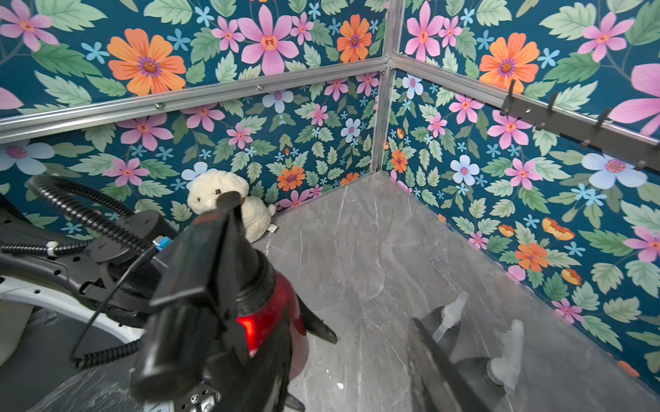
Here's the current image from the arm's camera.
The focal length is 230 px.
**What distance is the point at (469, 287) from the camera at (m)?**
0.621 metres or so.

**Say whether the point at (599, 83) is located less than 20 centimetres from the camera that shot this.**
No

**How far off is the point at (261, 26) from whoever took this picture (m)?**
Maybe 0.521 metres.

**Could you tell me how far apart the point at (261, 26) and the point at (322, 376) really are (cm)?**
The distance is about 72.0 centimetres.

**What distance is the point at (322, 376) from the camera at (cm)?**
Roughly 47.7 centimetres.

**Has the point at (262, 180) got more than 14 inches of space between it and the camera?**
Yes

